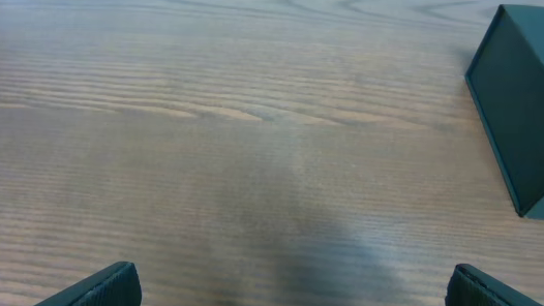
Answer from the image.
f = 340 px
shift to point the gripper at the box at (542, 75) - right: 18.4 centimetres; up: 2.2 centimetres
